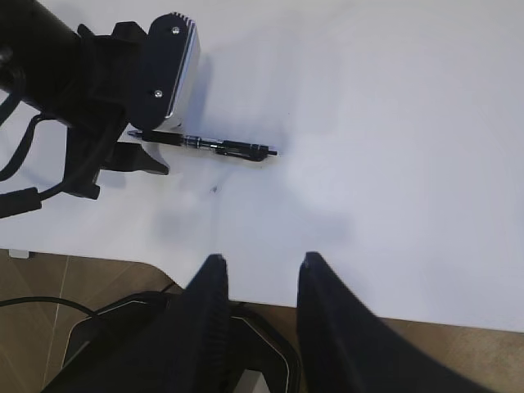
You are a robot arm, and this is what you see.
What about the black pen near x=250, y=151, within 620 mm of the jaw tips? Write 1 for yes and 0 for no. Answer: 1
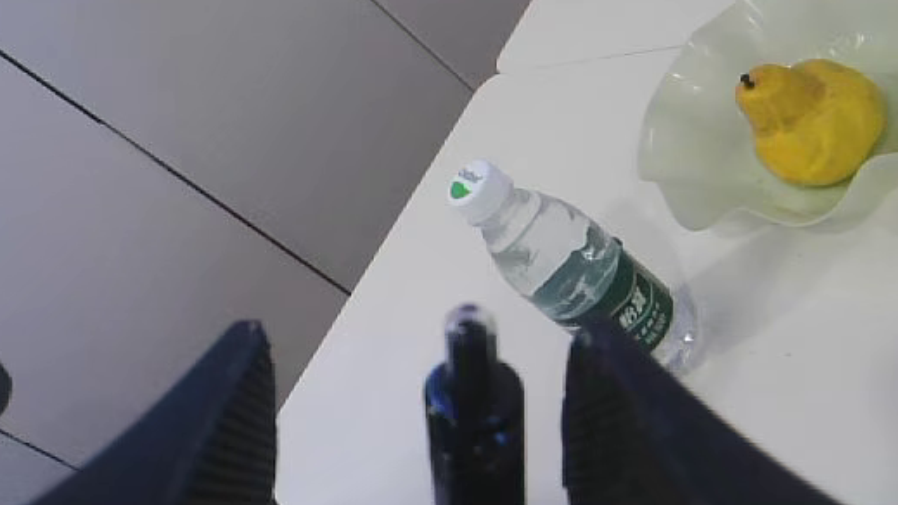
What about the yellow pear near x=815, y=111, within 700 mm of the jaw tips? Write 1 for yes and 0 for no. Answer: 1
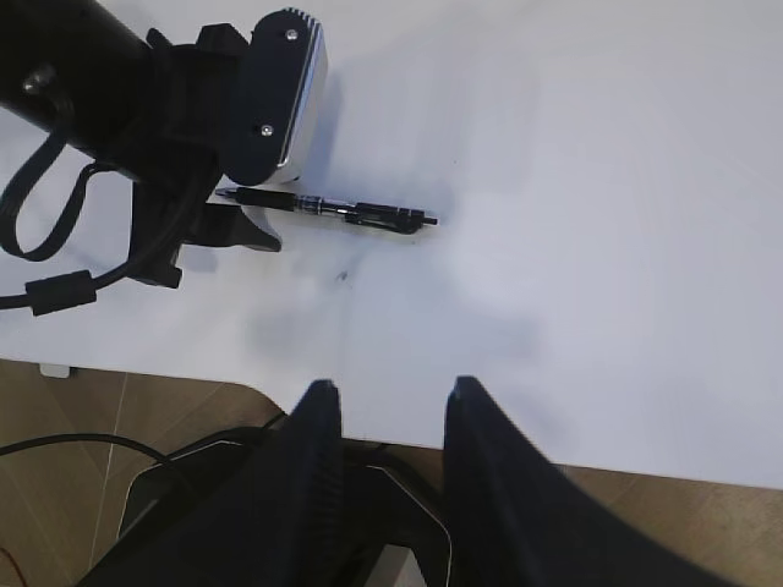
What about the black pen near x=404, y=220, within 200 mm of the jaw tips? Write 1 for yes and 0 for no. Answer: 0
